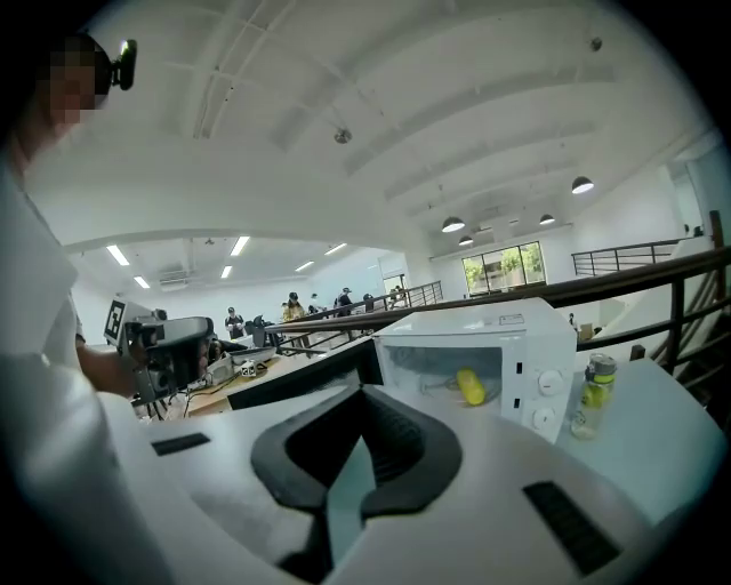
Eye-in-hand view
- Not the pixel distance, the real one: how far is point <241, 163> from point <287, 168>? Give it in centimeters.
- 70.1 cm.
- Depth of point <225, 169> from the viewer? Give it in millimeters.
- 1416 mm.
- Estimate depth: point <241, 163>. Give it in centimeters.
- 155.7 cm.
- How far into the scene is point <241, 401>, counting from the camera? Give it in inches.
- 9.1 in.
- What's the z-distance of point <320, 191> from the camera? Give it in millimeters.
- 2590 mm.
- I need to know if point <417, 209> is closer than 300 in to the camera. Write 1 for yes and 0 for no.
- 1
